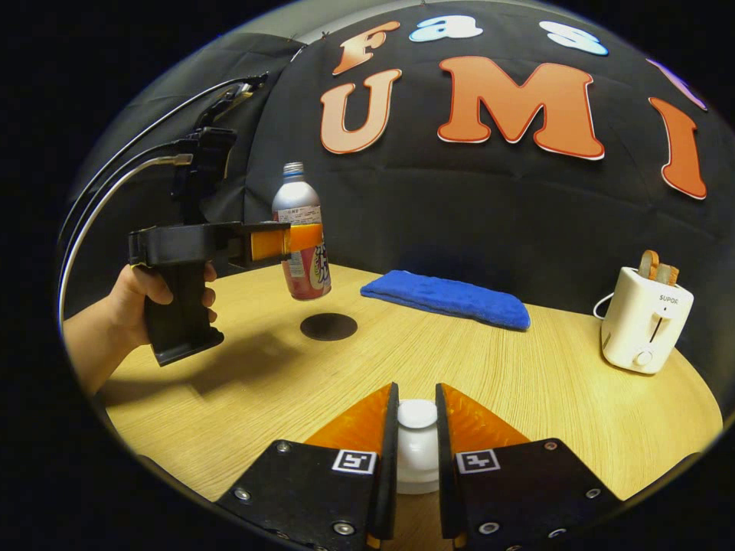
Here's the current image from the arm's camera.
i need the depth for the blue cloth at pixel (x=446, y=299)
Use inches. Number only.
19.1
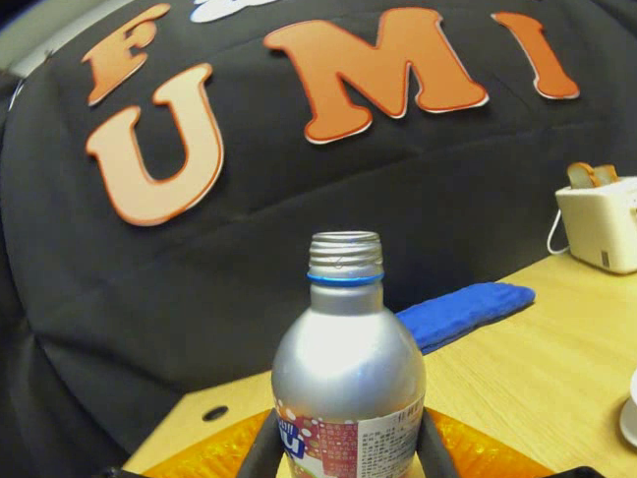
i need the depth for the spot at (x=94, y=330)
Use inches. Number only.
20.2
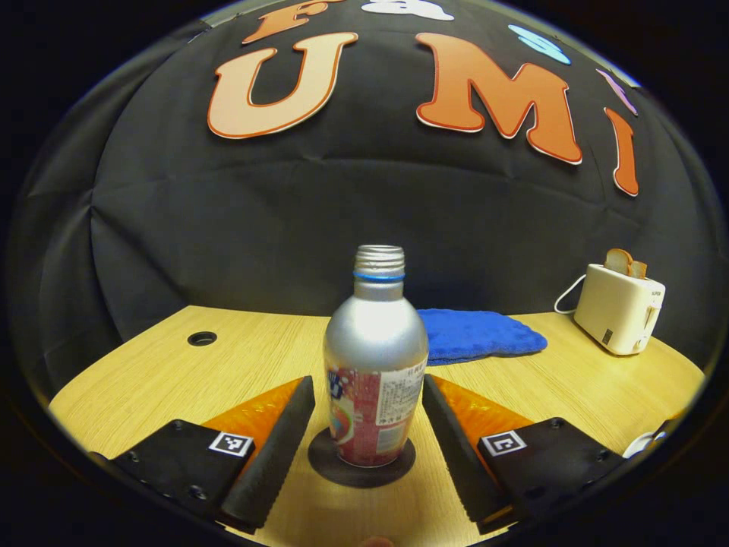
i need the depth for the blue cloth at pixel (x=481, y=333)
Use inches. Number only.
12.3
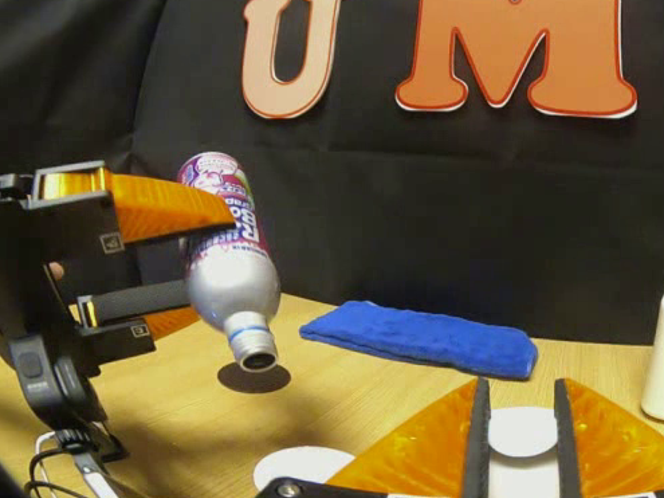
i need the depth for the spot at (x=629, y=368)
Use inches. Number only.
18.7
